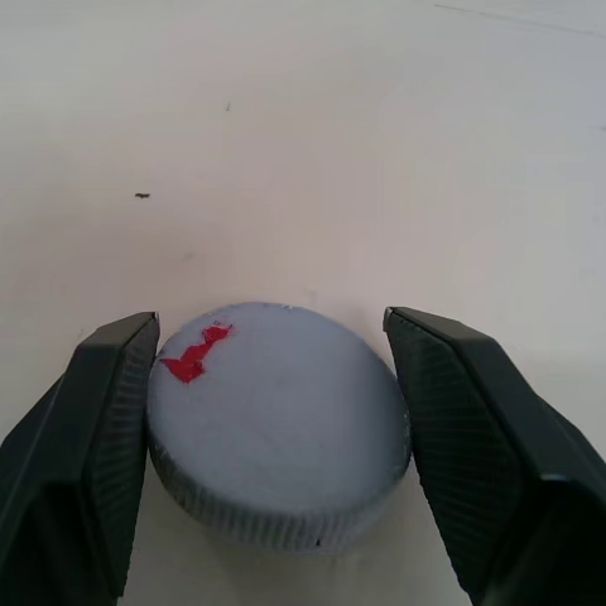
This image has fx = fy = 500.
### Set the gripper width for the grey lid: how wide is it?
0.044 m

